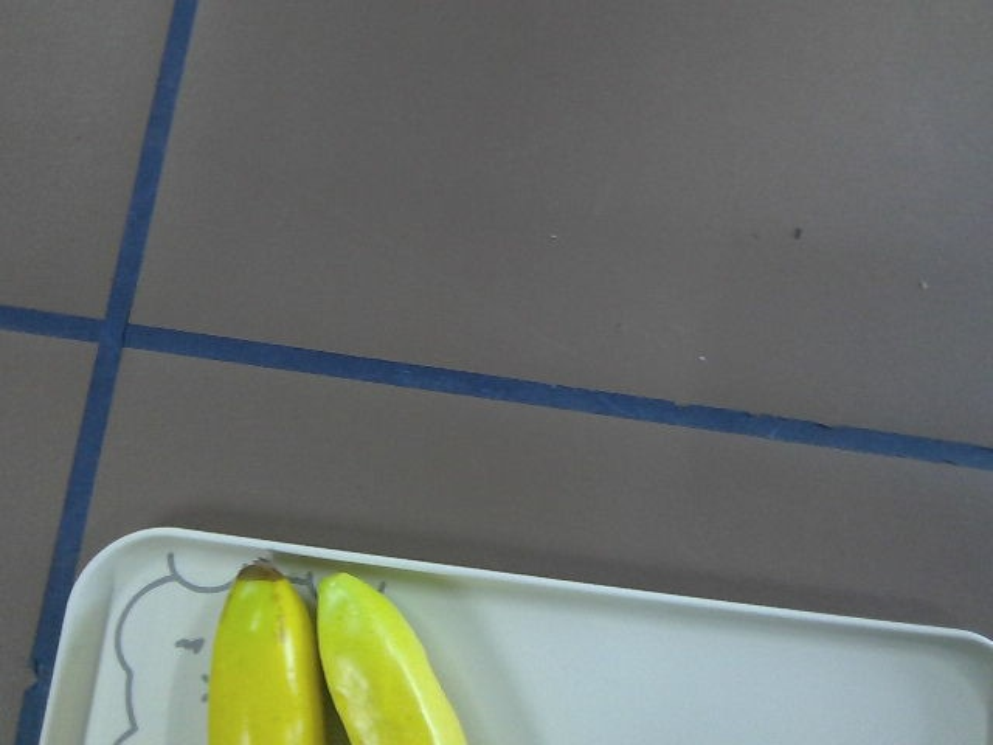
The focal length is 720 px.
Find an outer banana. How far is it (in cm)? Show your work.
Location: (267, 686)
Edges: (213, 654), (317, 654)
Apparent span = 317 − 213 = 104 px
Real span ≈ 3.6 cm
Distance = focal length × real span / apparent span = 720 × 3.6 / 104 = 24.9 cm
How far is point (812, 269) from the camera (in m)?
0.313
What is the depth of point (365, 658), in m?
0.255
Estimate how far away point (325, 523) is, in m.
0.292
